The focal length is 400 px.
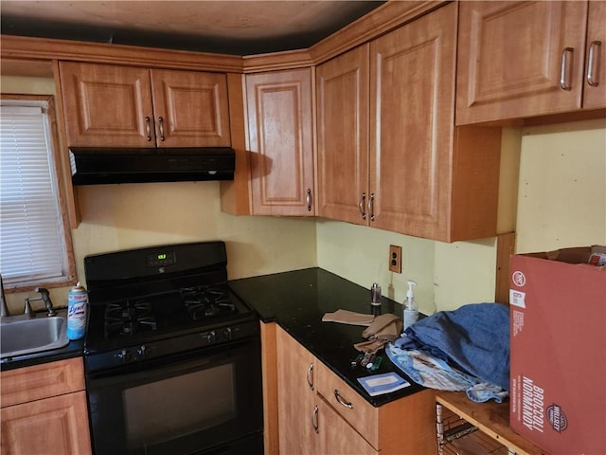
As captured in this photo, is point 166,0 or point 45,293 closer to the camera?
point 166,0

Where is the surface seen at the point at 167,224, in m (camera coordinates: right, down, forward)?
(-0.76, -0.02, 2.28)

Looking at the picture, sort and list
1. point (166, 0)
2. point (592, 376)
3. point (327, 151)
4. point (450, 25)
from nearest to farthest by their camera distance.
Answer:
point (592, 376) → point (450, 25) → point (166, 0) → point (327, 151)

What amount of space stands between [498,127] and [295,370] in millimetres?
1209

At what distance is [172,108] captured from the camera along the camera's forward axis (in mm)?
1880

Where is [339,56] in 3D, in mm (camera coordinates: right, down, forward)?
(155, -725, 1717)

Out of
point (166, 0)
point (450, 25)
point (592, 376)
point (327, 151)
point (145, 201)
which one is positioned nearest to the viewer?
point (592, 376)

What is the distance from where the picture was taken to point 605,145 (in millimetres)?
1117

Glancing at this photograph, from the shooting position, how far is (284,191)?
6.72 feet

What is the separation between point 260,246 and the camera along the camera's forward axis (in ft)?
8.29

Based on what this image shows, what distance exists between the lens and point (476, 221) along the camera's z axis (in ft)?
4.34

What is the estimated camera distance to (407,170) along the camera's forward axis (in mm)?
1417

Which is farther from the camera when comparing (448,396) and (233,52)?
(233,52)

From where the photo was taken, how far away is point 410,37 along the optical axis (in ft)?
4.41

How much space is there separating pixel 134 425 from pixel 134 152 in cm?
117

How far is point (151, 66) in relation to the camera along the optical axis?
1.82m

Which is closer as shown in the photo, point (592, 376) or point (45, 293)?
point (592, 376)

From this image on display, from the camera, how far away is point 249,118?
2.03 metres

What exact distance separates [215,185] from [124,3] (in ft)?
3.37

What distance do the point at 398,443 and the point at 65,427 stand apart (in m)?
1.32

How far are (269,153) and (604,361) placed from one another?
1584 millimetres

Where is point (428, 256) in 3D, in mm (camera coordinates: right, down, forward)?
(546, 126, 1763)

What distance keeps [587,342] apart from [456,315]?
56 cm
